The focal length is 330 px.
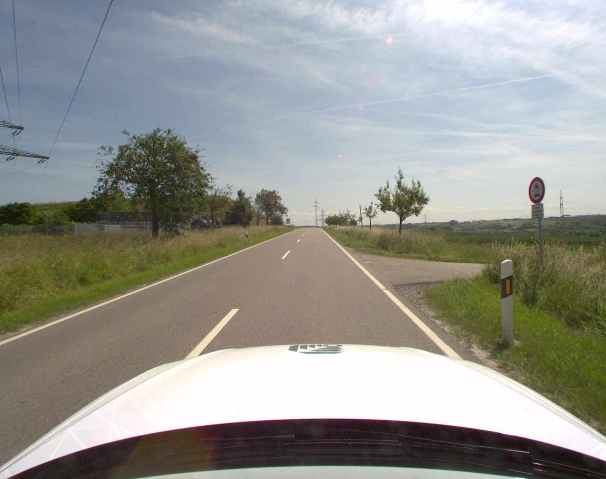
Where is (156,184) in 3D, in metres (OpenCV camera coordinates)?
(-7.55, -2.83, 16.94)

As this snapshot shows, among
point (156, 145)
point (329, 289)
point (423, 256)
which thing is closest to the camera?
point (329, 289)

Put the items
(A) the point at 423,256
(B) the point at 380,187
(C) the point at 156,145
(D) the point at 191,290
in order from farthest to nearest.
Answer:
1. (B) the point at 380,187
2. (C) the point at 156,145
3. (A) the point at 423,256
4. (D) the point at 191,290

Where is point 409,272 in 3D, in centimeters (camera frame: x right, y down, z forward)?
(332, 100, 1015)

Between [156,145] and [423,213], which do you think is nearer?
[156,145]

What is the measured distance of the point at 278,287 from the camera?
7.97 metres

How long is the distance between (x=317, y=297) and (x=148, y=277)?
619cm

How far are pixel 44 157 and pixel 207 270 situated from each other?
186 feet

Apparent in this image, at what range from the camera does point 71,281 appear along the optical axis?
30.5ft

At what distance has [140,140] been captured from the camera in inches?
649

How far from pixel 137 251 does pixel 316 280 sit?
9.03m

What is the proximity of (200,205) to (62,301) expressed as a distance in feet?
44.0

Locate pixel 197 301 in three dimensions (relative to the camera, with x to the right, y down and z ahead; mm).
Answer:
(-2132, 1226, 6809)

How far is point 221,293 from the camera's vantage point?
7.39 metres

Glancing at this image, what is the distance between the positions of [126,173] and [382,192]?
15.2 m

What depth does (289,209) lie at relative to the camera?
6382 cm

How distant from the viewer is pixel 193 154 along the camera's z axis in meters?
17.5

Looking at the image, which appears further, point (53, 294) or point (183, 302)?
point (53, 294)

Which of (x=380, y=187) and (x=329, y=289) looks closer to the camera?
(x=329, y=289)

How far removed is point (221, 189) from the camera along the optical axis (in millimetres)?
29704

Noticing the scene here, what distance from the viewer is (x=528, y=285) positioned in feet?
22.0

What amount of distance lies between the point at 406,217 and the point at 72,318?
18718 mm

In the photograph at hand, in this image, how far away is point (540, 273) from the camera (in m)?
6.66
